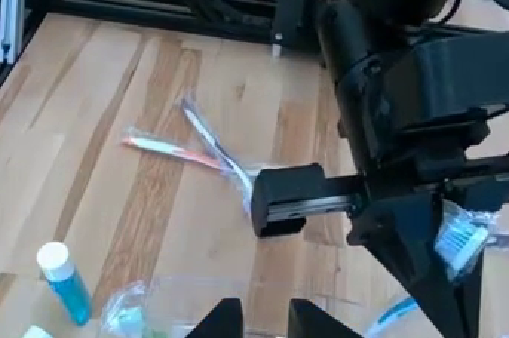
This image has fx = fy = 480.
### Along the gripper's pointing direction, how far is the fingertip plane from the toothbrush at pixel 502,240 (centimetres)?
34.2 cm.

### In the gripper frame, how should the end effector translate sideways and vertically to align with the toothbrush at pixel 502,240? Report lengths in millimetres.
264 mm to the right / 114 mm down.

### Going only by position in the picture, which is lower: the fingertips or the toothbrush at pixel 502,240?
The fingertips.

